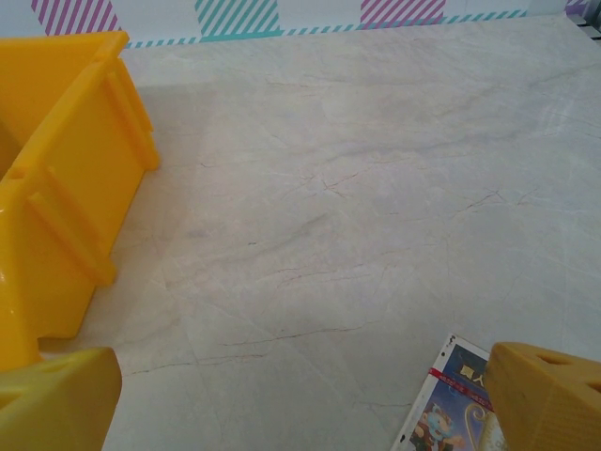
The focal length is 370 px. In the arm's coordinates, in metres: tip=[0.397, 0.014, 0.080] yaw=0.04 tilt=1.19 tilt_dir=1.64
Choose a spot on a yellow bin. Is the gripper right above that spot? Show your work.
Yellow bin: pixel (78, 150)
Going straight down, the gripper lands at: (312, 432)
Gap right in the picture ≈ -0.104 m
Gap up in the picture ≈ 0.105 m
Picture right, in the arm's axes = (cos(yaw), sin(yaw)) = (cos(0.04), sin(0.04)) = (0.999, 0.040)
Picture up, in the arm's axes = (-sin(yaw), cos(yaw)) = (-0.040, 0.999)
Move = gap right × picture right + gap up × picture up = -0.104 × (0.999, 0.040) + 0.105 × (-0.040, 0.999) = (-0.108, 0.101) m
Target = tip + move = (0.397, 0.014) + (-0.108, 0.101) = (0.289, 0.115) m
Distance to move = √((-0.108)² + 0.101²) = 0.148 m
Lined up (within 0.02 m)? 0.148 ≥ 0.02, so no
